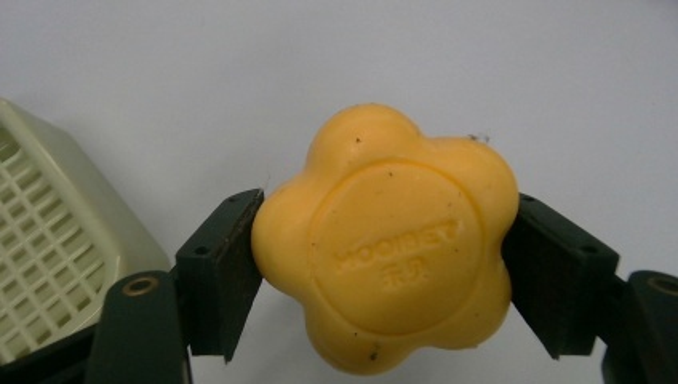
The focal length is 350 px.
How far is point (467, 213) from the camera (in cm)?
7.0
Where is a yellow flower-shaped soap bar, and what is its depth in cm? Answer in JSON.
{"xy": [379, 229], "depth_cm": 6.9}
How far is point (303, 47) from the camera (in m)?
0.195
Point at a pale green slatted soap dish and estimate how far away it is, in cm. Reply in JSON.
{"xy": [75, 242], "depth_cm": 14.4}
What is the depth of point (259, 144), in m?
0.176
